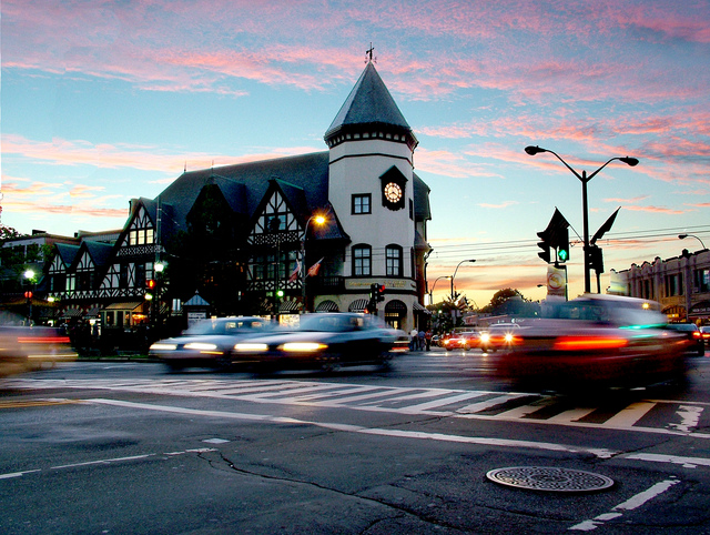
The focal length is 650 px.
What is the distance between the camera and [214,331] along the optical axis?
19.4m

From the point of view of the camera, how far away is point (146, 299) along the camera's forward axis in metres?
51.4

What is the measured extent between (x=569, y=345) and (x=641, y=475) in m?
5.33

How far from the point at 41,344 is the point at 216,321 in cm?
574

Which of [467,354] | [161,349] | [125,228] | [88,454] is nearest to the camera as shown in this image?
[88,454]

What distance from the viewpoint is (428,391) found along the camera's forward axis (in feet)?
43.2

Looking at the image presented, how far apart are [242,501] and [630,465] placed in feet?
11.9

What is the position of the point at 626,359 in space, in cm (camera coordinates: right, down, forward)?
(446, 150, 1073)

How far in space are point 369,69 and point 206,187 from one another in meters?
16.9

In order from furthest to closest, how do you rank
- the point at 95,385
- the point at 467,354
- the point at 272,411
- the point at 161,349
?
the point at 467,354
the point at 161,349
the point at 95,385
the point at 272,411

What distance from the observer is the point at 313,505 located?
4684 mm

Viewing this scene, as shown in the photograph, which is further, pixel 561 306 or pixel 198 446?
pixel 561 306

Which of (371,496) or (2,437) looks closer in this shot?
(371,496)

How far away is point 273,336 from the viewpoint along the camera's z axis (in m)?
17.6

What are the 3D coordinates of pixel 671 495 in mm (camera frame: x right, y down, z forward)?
(2421, 1743, 4992)

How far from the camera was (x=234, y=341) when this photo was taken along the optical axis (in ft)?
60.4

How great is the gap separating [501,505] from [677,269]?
77.9 m

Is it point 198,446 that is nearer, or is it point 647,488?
point 647,488

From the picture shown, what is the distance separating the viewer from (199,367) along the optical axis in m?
20.1

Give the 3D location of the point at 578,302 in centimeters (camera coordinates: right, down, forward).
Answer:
(420, 66, 1227)

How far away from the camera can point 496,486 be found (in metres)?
5.23

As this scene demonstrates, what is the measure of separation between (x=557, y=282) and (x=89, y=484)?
61.5 feet

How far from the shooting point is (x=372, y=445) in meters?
7.11
